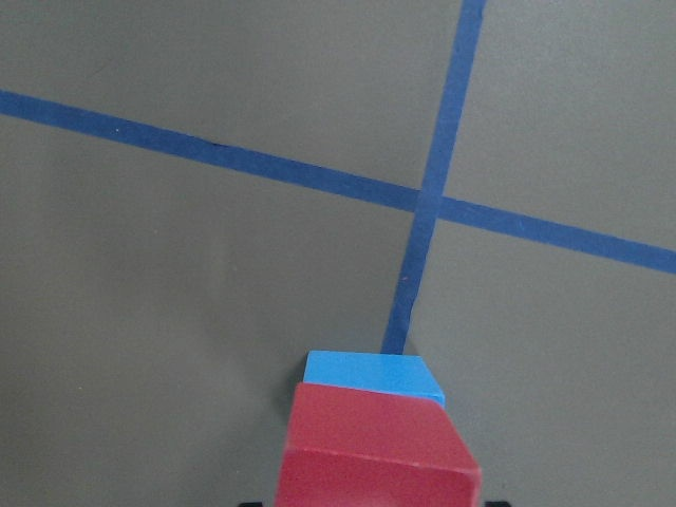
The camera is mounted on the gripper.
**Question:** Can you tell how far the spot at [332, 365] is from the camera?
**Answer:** approx. 0.198 m

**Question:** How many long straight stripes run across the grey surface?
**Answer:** Two stripes

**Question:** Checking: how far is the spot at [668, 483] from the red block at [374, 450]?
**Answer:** approx. 0.181 m

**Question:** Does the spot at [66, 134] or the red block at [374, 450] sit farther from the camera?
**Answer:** the spot at [66, 134]

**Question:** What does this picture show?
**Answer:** A red block sits in front of and partly hides a blue block on a grey surface marked with crossing dark blue stripes.

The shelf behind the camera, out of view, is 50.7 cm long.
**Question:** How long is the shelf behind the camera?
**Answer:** The shelf is 50.7 cm long.

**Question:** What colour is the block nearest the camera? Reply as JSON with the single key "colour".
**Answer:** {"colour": "red"}

